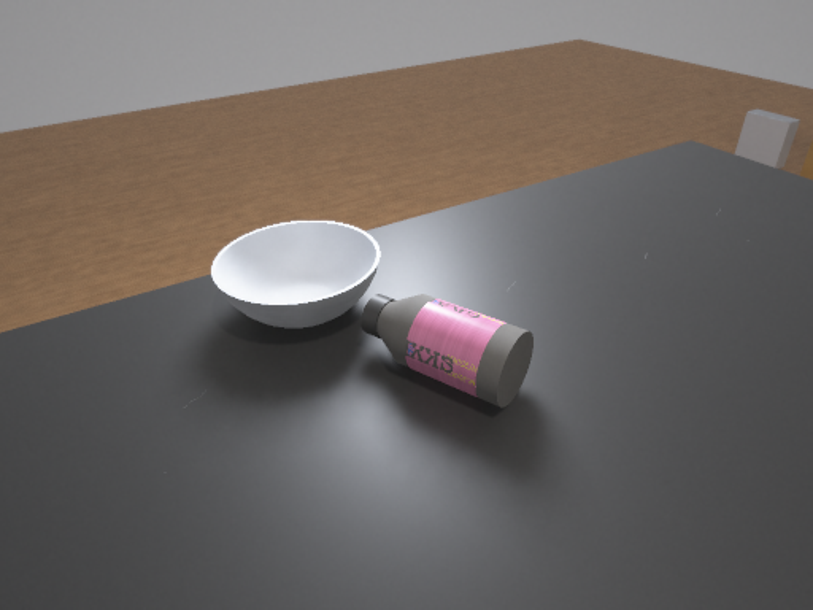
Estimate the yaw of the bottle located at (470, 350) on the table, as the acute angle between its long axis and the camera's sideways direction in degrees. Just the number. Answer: 35
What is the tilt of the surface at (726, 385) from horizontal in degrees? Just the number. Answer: 0
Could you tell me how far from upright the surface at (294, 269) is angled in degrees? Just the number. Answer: 48
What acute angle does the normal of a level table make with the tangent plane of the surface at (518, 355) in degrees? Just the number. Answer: 1
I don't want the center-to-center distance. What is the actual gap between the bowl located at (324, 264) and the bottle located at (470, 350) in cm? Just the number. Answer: 1.5
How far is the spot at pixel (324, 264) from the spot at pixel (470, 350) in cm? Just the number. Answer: 19.8
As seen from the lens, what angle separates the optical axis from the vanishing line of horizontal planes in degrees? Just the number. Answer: 35
